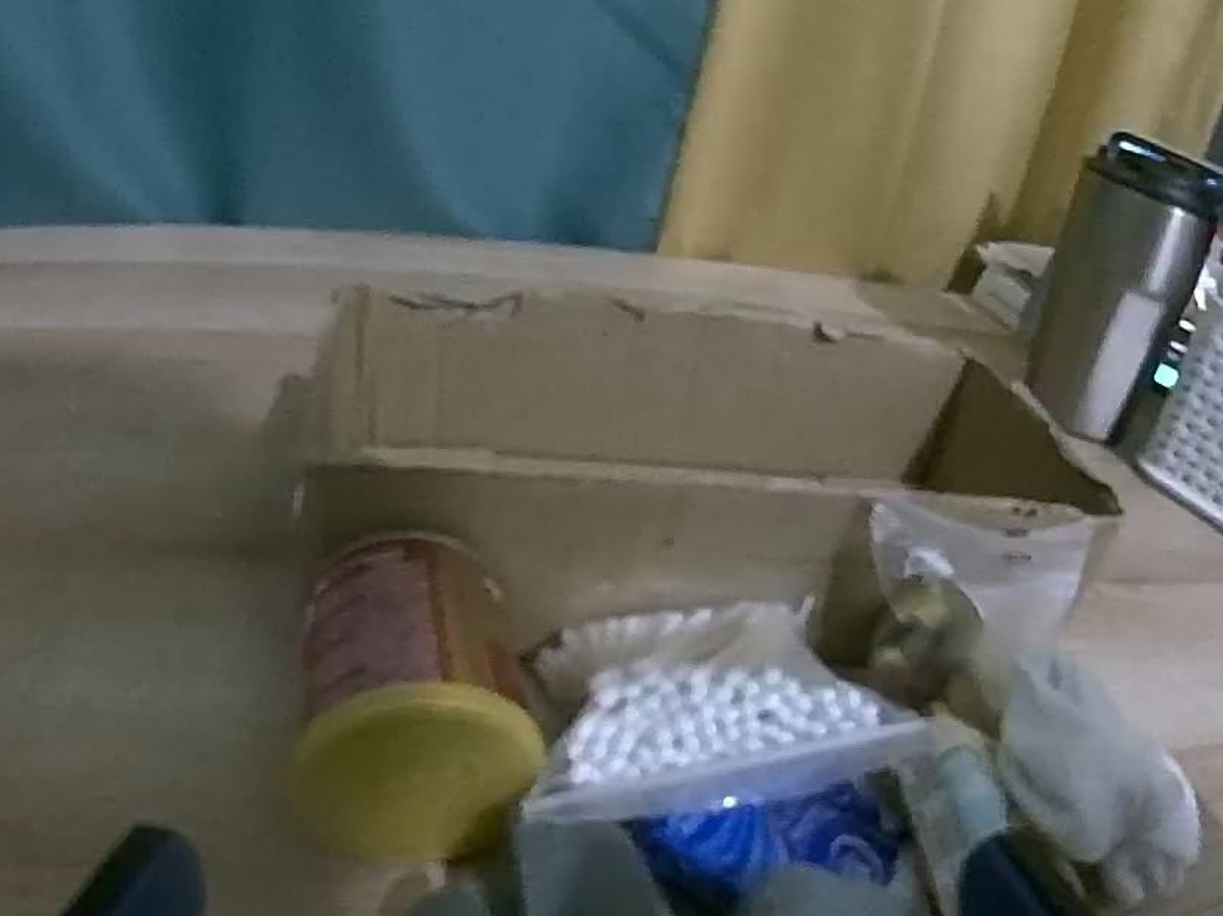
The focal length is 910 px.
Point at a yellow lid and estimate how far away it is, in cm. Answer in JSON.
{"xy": [409, 773], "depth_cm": 19.0}
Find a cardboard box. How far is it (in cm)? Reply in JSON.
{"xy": [500, 397], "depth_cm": 33.5}
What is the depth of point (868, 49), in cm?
48.9
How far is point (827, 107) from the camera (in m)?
0.522
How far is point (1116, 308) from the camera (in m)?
0.419
